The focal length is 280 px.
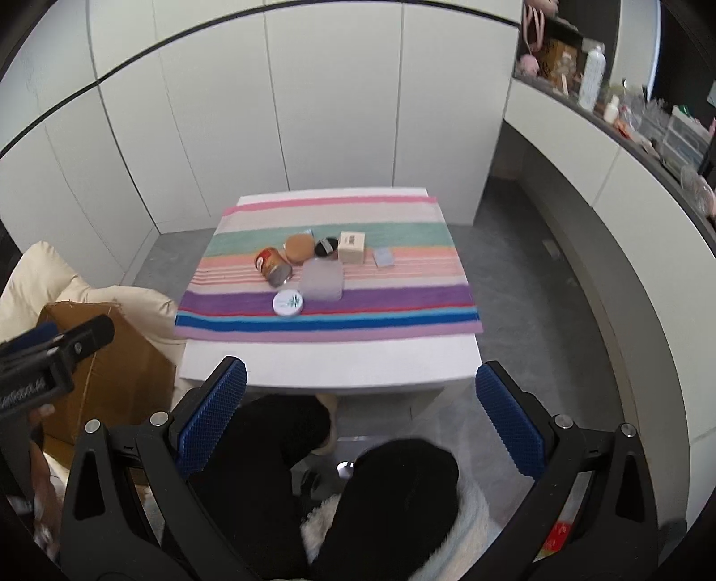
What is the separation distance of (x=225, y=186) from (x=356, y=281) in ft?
3.19

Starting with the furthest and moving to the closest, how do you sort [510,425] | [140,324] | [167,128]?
[167,128] → [140,324] → [510,425]

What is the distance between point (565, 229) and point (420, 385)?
1401mm

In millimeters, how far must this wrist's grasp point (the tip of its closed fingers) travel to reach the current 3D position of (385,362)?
322

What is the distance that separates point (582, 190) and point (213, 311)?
0.91m

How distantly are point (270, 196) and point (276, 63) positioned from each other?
537mm

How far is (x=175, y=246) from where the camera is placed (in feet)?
4.12

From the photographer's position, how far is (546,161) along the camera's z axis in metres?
1.29

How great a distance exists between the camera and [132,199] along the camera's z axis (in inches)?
41.40

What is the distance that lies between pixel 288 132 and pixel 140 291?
821 millimetres

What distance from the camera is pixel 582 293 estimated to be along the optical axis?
1051 millimetres

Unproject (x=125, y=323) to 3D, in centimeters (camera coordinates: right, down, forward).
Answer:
(-37.2, 6.7, 31.9)

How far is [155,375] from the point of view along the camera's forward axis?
38.6cm

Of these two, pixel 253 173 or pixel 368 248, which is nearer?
pixel 368 248

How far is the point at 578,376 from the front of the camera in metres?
0.80

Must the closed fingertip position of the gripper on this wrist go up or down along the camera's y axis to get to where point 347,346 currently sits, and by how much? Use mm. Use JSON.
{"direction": "down", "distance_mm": 70}

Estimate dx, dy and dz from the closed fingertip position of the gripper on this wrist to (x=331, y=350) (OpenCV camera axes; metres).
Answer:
(-0.046, 0.077, 0.318)

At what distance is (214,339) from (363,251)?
33.1 cm

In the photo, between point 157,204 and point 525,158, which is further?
point 525,158

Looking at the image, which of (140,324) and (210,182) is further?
(210,182)

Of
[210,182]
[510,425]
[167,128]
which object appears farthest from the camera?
[210,182]

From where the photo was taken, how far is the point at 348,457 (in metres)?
0.72

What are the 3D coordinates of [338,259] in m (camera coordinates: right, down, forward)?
(-0.041, -0.047, 0.569)

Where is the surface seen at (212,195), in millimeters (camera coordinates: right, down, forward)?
(-716, -427, 1168)

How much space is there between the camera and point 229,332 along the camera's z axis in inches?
18.21

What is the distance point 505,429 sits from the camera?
7.8cm

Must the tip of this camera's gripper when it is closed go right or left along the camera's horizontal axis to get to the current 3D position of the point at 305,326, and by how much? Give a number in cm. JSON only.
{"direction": "left", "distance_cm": 9.5}
